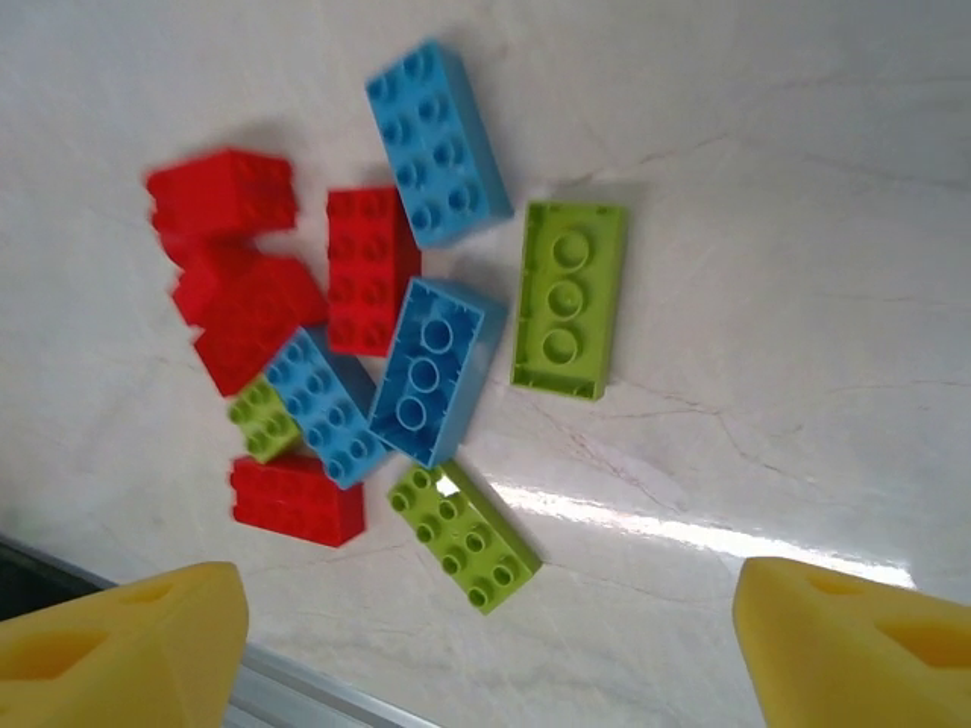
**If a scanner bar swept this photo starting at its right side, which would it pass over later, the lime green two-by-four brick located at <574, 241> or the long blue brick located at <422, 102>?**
the long blue brick

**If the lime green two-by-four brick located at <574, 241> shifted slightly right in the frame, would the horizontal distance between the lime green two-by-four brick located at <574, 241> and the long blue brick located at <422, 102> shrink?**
no

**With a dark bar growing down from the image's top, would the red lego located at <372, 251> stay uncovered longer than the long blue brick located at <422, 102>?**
yes

